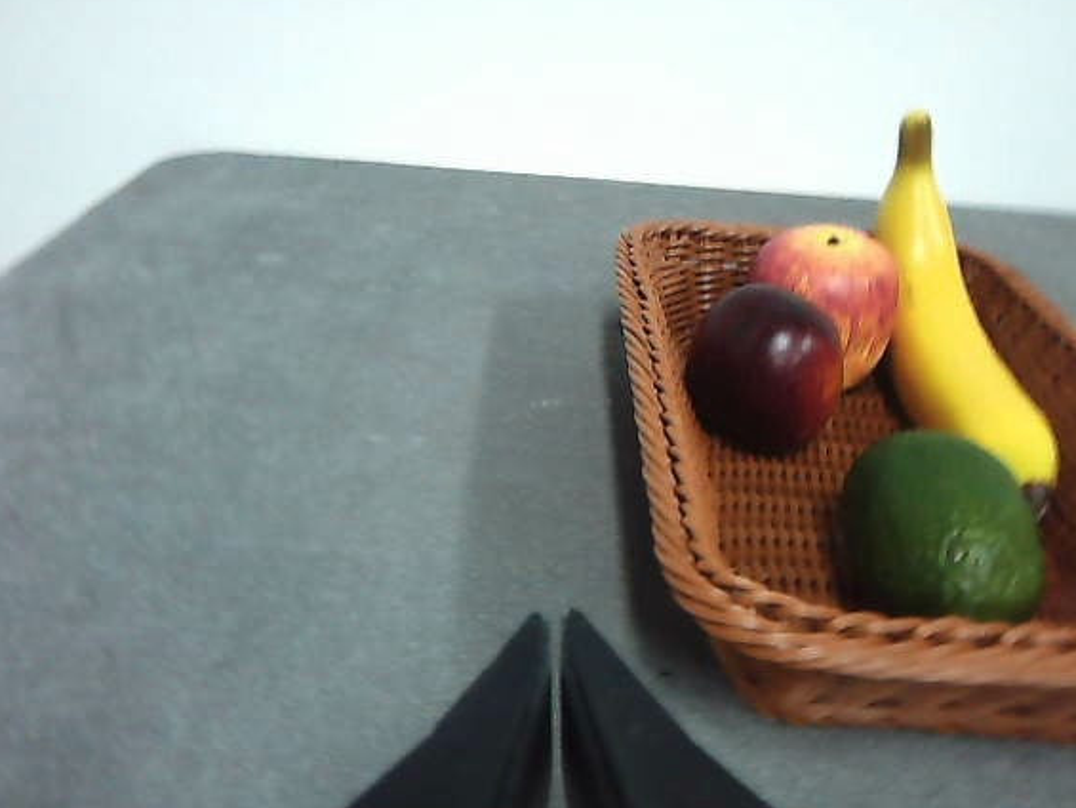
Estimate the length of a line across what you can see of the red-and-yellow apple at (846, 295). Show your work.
True size ≈ 6.7 cm
Edge pixels: (792, 228), (886, 345)
Apparent size = sqrt((886 - 792)^2 + (345 - 228)^2) = 150 px
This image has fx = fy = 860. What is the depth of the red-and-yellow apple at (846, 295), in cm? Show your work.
Depth = focal length * true size / apparent size = 860 * 6.7 / 150 = 38.4 cm
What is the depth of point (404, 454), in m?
0.354
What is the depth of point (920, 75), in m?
0.659
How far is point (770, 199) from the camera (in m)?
0.689
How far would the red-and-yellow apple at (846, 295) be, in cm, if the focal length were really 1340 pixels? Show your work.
Depth = focal length * true size / apparent size = 1340 * 6.7 / 150 = 59.9 cm
